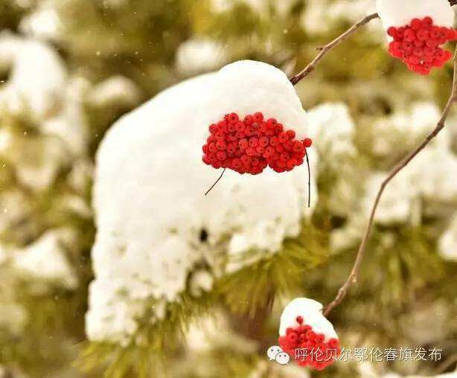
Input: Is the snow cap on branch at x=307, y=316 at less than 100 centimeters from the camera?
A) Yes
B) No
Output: A)
